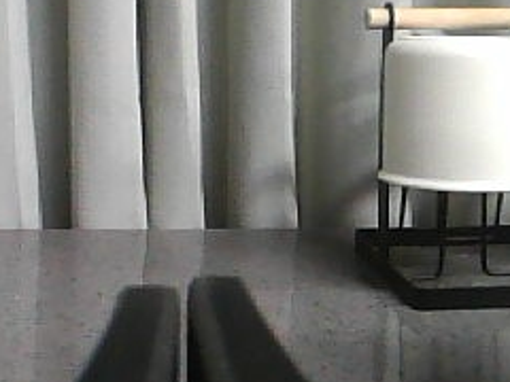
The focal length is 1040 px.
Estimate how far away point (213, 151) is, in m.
0.816
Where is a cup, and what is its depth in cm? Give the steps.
Location: (457, 115)
Opposite edges: (488, 37), (488, 192)
Span in pixels = 192 - 37 = 155 px
Actual span ≈ 8.9 cm
Depth = focal length * actual span / span in pixels = 1040 * 8.9 / 155 = 59.7 cm
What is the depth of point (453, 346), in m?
0.570
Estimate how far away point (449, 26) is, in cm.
67.2
